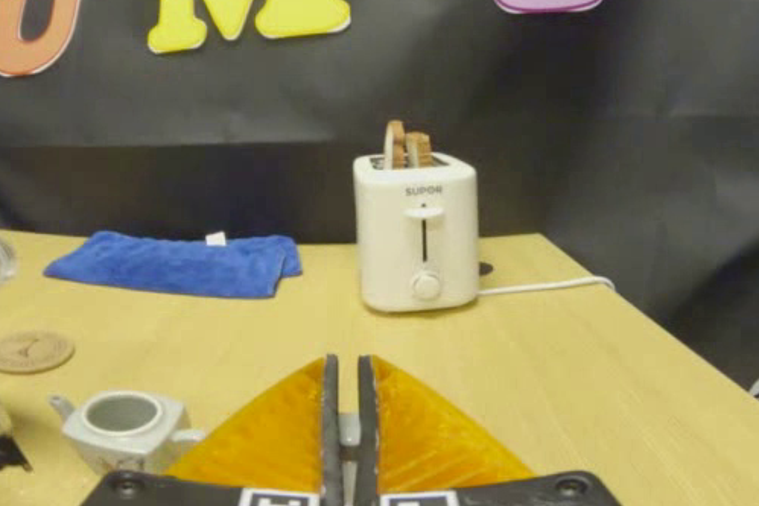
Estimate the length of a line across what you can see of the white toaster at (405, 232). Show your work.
Physical span ≈ 12.3 cm
Edges: (356, 234), (476, 230)
Apparent span = √((476 − 356)² + (234 − 230)²) = 120 px
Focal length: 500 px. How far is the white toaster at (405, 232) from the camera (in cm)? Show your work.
Distance = focal length × physical span ÷ apparent span = 500 × 12.3 ÷ 120 = 51.2 cm
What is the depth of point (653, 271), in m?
0.666
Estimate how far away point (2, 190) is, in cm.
93.0
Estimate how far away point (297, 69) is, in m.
0.749
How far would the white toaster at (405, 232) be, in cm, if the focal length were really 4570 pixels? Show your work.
Distance = focal length × physical span ÷ apparent span = 4570 × 12.3 ÷ 120 = 468.4 cm
